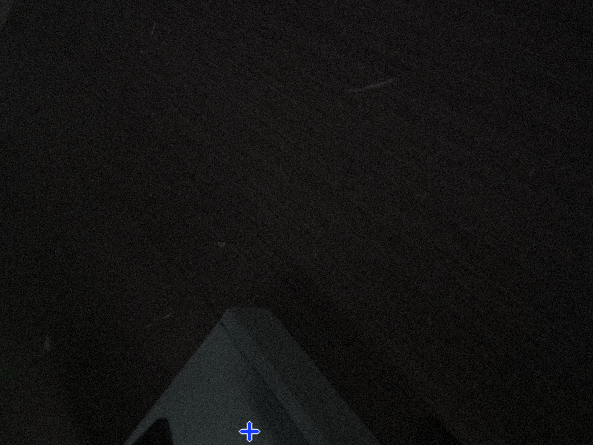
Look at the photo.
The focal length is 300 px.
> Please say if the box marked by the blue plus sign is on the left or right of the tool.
left
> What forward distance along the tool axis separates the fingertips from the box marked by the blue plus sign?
15 mm
